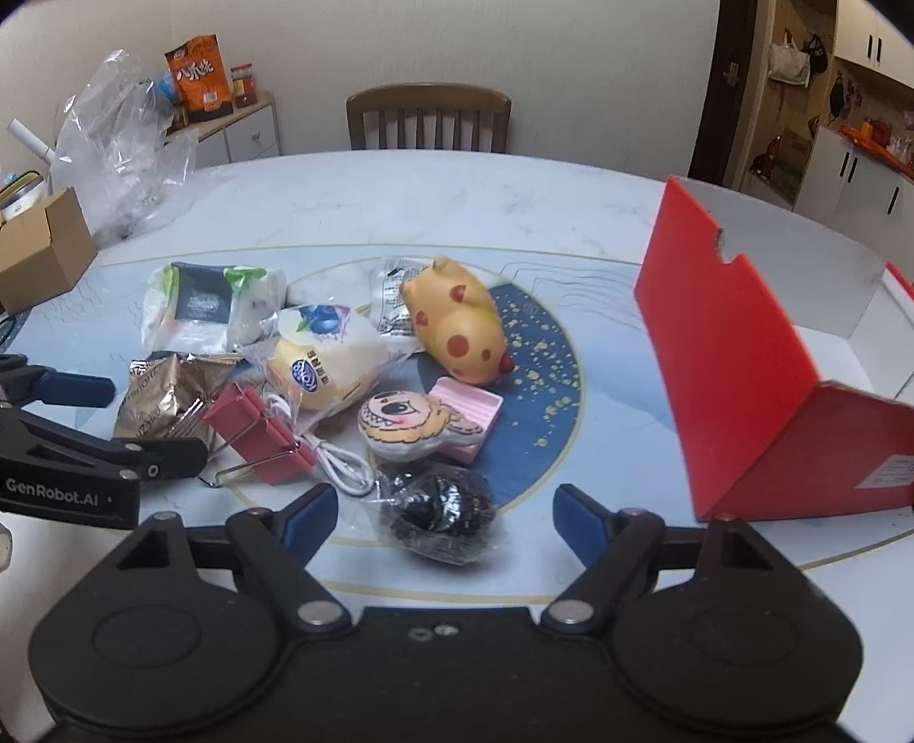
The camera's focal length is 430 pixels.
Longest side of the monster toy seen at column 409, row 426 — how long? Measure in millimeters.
Roughly 47 millimeters.

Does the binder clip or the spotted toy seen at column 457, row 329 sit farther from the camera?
The spotted toy.

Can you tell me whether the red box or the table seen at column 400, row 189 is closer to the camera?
The red box.

